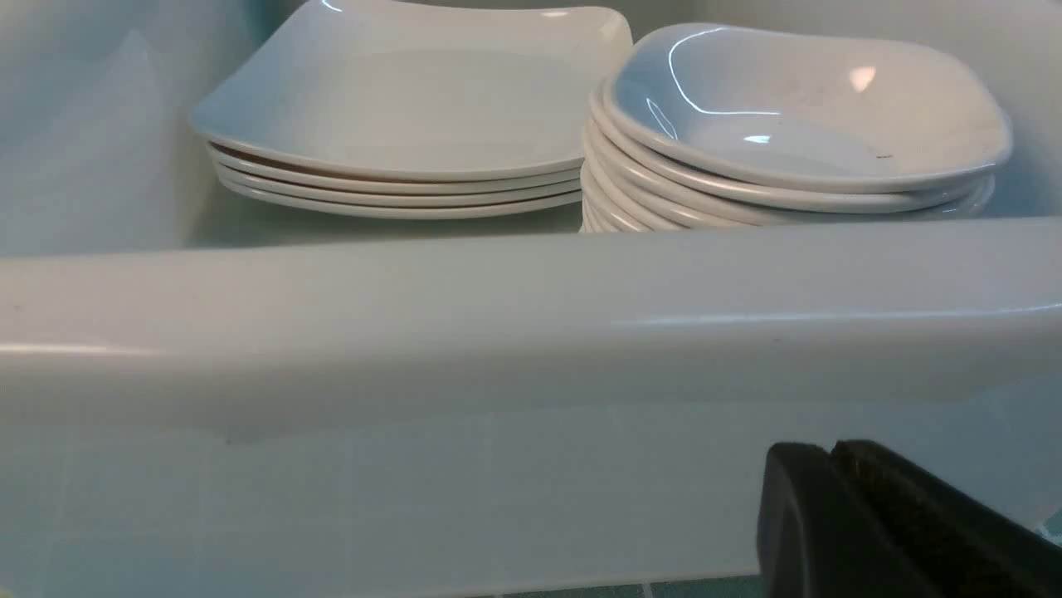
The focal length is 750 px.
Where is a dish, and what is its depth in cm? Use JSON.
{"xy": [813, 113], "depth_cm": 27.6}
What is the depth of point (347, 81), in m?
0.471
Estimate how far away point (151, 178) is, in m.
0.351
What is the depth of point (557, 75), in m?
0.486
